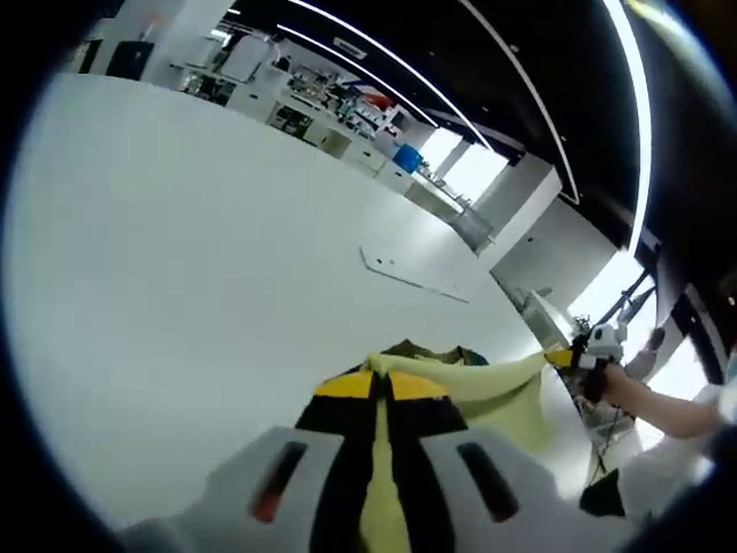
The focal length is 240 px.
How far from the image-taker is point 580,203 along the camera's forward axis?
3.672 m

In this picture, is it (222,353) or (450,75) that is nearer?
(222,353)

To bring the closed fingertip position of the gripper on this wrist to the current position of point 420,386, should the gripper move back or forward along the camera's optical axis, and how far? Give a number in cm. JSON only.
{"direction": "back", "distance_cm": 2.8}

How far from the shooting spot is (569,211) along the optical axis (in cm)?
395.5

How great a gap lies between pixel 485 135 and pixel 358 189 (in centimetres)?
620.8

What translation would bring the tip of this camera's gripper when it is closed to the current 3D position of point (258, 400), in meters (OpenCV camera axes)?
(-0.077, 0.037, 0.005)

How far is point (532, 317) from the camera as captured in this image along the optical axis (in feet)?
7.205

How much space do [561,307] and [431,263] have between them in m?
4.755

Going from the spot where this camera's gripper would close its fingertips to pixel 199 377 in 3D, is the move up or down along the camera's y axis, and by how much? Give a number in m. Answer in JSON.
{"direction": "down", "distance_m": 0.019}

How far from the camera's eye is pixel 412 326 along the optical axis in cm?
31.2

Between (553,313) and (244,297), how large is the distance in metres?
2.883

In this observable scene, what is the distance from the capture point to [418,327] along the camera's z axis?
1.047 ft

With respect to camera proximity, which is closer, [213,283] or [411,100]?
[213,283]

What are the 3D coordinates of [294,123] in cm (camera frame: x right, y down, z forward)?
(-165.3, -284.1, 392.8)

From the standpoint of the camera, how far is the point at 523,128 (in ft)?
10.872

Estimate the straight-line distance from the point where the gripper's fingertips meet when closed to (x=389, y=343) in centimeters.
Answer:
14.0

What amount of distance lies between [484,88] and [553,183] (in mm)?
2200

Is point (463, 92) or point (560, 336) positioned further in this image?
point (463, 92)

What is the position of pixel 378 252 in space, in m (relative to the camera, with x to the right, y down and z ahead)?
(-0.001, -0.028, 0.415)

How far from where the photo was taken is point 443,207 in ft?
10.063

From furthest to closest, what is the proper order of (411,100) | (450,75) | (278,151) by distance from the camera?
(411,100) > (450,75) > (278,151)

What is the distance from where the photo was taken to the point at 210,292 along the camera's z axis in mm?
163

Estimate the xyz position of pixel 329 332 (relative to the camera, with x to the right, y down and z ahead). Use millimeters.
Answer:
(-46, 60, 220)

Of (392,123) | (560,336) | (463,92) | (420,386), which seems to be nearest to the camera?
(420,386)

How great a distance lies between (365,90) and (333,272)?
7208mm

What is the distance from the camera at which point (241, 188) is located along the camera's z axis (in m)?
0.299

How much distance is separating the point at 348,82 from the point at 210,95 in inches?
196.09
